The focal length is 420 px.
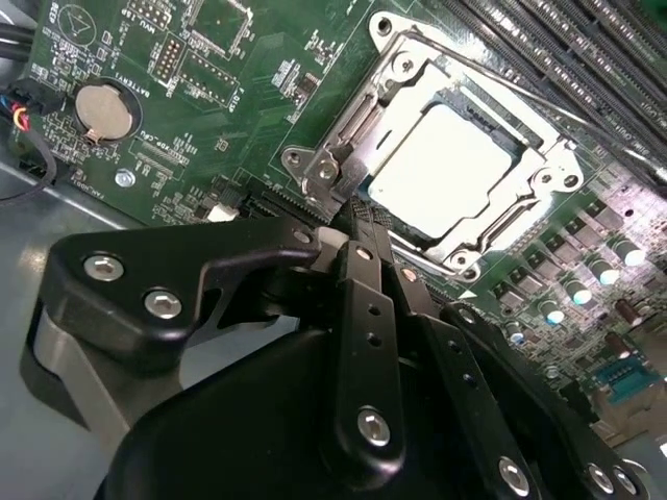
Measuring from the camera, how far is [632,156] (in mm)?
155

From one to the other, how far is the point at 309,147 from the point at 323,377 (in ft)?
0.341

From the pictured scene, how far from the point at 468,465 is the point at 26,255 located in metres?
0.161

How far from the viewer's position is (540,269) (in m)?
0.177

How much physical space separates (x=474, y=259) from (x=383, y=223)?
0.050 meters

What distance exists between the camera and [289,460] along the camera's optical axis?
0.195 ft

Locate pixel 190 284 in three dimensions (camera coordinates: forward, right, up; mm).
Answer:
(77, -26, -7)

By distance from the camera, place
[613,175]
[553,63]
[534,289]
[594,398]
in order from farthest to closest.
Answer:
[594,398]
[534,289]
[613,175]
[553,63]

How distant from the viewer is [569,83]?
141 mm

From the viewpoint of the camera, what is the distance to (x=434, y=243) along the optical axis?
0.174m

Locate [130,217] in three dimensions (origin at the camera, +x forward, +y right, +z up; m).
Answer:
(0.178, -0.087, 0.013)

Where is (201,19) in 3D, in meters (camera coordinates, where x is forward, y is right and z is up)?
(0.136, -0.043, 0.076)

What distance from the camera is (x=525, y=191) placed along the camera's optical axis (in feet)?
0.534

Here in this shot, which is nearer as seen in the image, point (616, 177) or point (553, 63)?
point (553, 63)

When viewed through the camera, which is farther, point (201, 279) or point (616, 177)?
point (616, 177)

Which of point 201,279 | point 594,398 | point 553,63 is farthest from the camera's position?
point 594,398

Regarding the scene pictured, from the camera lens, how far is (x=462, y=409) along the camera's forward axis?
7.4 cm

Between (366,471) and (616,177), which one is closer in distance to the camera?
(366,471)

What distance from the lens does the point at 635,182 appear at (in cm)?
16.2

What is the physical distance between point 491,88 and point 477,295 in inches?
3.71

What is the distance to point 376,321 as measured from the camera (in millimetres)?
89

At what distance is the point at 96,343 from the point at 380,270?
0.073 meters

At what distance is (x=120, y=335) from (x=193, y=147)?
0.110m
